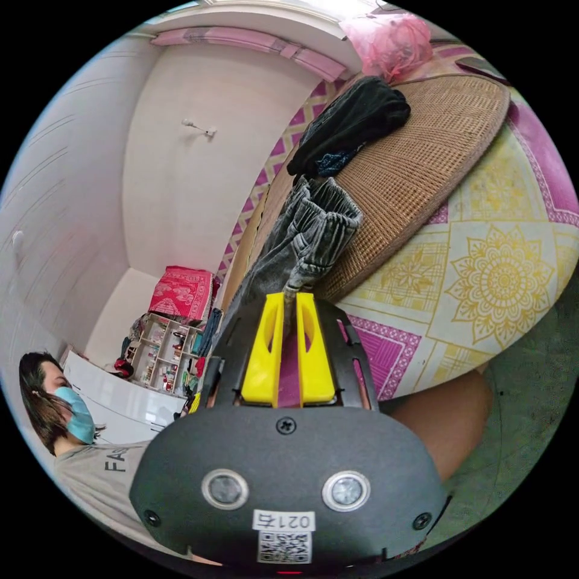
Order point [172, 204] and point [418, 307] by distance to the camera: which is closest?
Point [418, 307].
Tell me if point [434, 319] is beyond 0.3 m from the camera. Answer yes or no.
No.
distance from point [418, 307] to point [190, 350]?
About 3.74 m.
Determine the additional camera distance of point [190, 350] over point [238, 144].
About 1.36 m.
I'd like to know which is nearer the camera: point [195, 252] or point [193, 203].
Point [193, 203].
